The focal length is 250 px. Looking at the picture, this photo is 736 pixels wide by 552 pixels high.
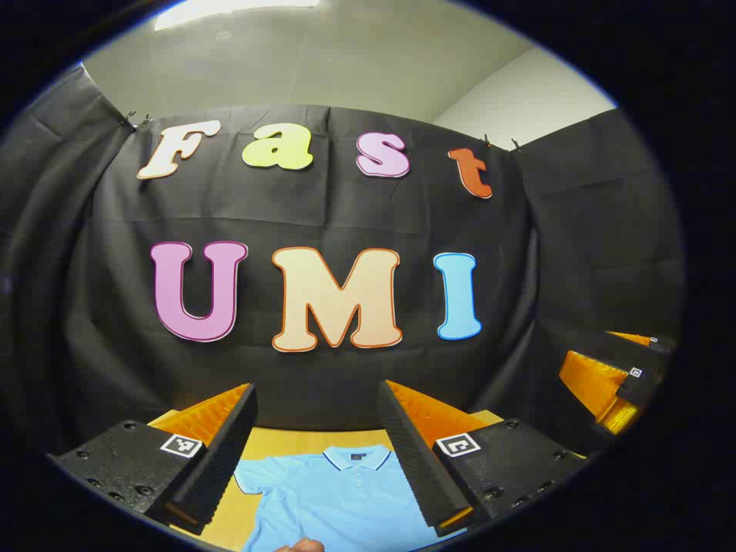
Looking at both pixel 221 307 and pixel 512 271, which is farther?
pixel 512 271

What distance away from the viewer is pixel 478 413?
2.121 feet

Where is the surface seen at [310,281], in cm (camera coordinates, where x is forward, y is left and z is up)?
(60.0, 14.2, -1.6)

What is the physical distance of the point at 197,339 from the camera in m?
0.51

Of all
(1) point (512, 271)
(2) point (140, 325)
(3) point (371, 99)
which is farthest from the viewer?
(3) point (371, 99)

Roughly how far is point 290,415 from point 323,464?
0.21 m

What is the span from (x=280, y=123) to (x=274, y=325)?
806 millimetres

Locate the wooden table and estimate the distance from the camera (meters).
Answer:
(279, 443), 0.470 meters

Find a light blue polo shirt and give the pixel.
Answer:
(335, 499)

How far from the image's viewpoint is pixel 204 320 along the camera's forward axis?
52.1cm

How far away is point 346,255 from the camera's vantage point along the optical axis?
64.3 centimetres

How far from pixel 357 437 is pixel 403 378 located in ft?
0.77

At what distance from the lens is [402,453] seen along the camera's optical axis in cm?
8.4

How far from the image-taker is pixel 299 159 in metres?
0.69

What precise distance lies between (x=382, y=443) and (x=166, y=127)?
1.51 metres

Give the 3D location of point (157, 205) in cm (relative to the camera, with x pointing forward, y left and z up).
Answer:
(51.6, 63.0, 26.1)

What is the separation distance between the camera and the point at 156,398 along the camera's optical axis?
1.492ft

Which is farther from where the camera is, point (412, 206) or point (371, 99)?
point (371, 99)

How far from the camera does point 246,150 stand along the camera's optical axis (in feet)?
2.11
